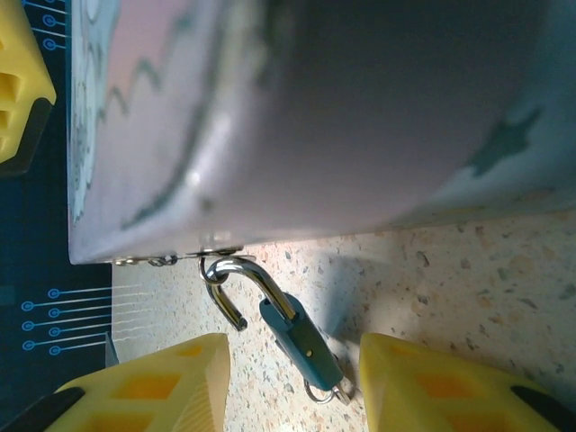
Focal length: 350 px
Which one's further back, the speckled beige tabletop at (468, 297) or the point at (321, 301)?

the point at (321, 301)

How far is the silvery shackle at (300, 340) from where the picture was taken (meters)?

0.099 m

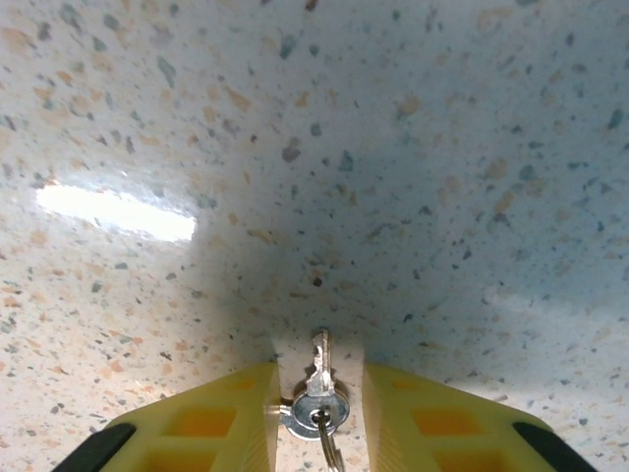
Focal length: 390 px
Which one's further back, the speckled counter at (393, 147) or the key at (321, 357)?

the key

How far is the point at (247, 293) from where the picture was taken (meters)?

0.081 m

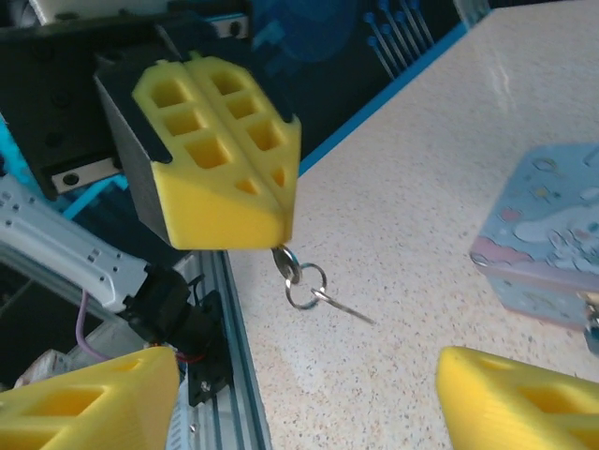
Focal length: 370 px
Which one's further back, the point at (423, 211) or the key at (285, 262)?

the point at (423, 211)

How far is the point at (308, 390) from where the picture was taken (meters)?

0.390 m

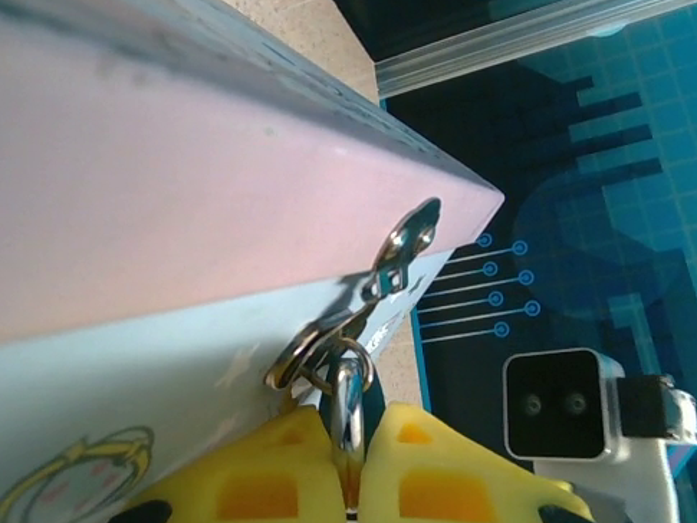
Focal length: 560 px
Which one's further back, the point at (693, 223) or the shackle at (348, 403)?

the point at (693, 223)

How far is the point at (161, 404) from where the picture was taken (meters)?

0.062 m

